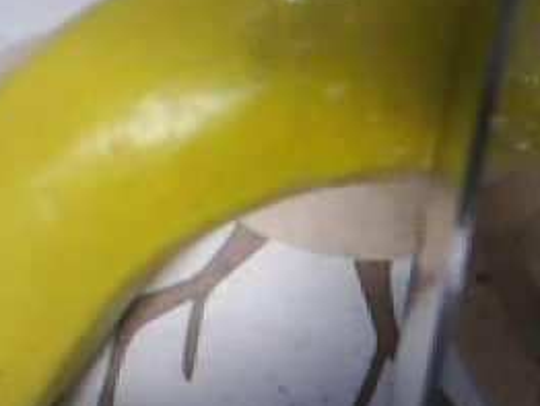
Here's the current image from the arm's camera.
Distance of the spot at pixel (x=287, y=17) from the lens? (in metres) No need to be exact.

0.12 m

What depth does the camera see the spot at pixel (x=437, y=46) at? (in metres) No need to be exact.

0.12 m

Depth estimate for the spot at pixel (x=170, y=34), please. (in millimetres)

122 mm

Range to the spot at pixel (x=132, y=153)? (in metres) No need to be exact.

0.12 m

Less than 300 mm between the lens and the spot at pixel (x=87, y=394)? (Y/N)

Y

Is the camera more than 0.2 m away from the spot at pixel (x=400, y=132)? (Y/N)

N

